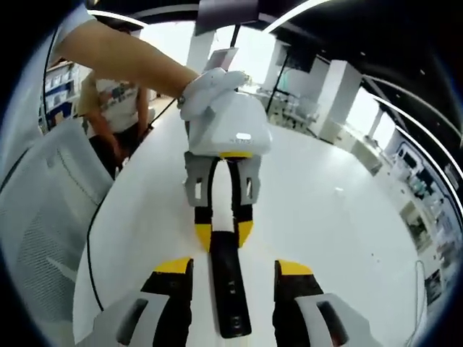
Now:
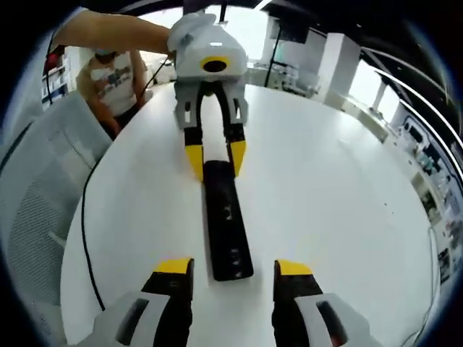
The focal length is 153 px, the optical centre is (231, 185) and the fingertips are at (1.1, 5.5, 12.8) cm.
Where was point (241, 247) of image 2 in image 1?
[243, 315]
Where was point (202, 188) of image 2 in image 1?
[208, 256]
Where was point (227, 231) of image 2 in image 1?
[231, 301]
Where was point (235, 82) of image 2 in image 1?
[250, 159]
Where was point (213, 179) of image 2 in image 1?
[219, 254]
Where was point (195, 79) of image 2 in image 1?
[211, 156]
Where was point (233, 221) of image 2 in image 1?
[236, 294]
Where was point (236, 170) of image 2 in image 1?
[241, 243]
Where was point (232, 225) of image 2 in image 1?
[235, 297]
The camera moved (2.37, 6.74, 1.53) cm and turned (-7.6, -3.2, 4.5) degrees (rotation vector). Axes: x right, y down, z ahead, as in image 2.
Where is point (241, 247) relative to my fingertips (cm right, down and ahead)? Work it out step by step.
In image 1: (243, 315)
Lens distortion: too large to triangulate
Depth ≈ 13.4 cm
Right of the camera ≈ 0.9 cm
Down from the camera ≈ 5.8 cm
From the fingertips = (right, down, depth) − fingertips = (0.9, 5.8, 13.4) − (1.1, 5.5, 12.8) = (-0.2, 0.3, 0.6) cm
Between the fingers? maybe
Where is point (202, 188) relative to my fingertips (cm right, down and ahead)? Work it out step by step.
In image 1: (208, 256)
Lens distortion: too large to triangulate
Depth ≈ 19.7 cm
Right of the camera = (x − centre x) × depth ÷ focal length = (202 − 231) × 19.7 ÷ 153 = -3.7 cm
Down from the camera = (y − centre y) × depth ÷ focal length = (188 − 185) × 19.7 ÷ 153 = 0.4 cm
From the fingertips = (right, down, depth) − fingertips = (-3.7, 0.4, 19.7) − (1.1, 5.5, 12.8) = (-4.8, -5.1, 6.9) cm
Between the fingers? no
